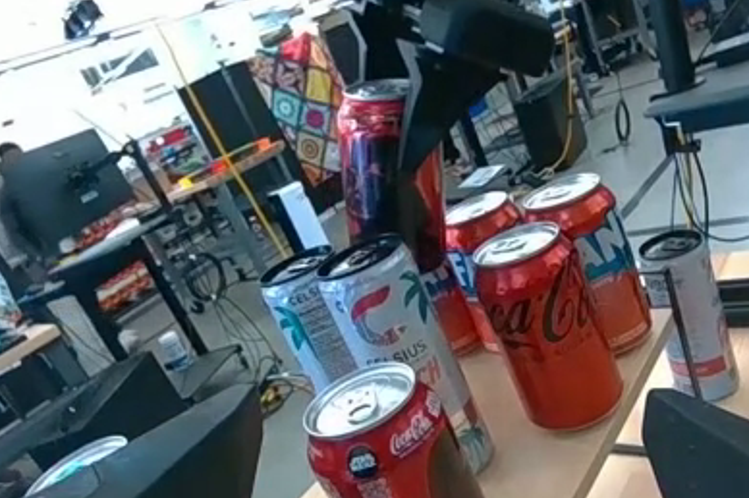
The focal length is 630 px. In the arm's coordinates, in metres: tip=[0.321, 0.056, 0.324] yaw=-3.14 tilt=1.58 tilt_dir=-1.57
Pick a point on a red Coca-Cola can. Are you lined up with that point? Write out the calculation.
Red Coca-Cola can: at (398, 481)
Where the gripper would land if it went straight down: below the image
Gap right in the image ≈ -0.045 m
Gap up in the image ≈ 0.122 m
Image right, in the arm's axes = (cos(yaw), sin(yaw)) = (cos(-3.14), sin(-3.14)) = (-1.000, -0.002)
Image up, in the arm's axes = (-sin(yaw), cos(yaw)) = (0.002, -1.000)
Move = gap right * image right + gap up * image up = -0.045 * (-1.000, -0.002) + 0.122 * (0.002, -1.000) = (0.045, -0.122) m
New position = tip + move = (0.321, 0.056) + (0.045, -0.122) = (0.366, -0.066) m
Distance to move = sqrt(0.045^2 + (-0.122)^2) = 0.130 m
Lined up (within 0.02 m)? 0.130 >= 0.02, so no
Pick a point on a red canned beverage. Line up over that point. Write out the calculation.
Red canned beverage: at (574, 203)
Where the gripper would land if it went straight down: below the image
Gap right in the image ≈ 0.092 m
Gap up in the image ≈ 0.315 m
Image right, in the arm's axes = (cos(yaw), sin(yaw)) = (cos(-3.14), sin(-3.14)) = (-1.000, -0.002)
Image up, in the arm's axes = (-sin(yaw), cos(yaw)) = (0.002, -1.000)
Move = gap right * image right + gap up * image up = 0.092 * (-1.000, -0.002) + 0.315 * (0.002, -1.000) = (-0.091, -0.315) m
New position = tip + move = (0.321, 0.056) + (-0.091, -0.315) = (0.230, -0.259) m
Distance to move = sqrt((-0.091)^2 + (-0.315)^2) = 0.328 m
Already lined up (within 0.02 m)? 0.328 >= 0.02, so no
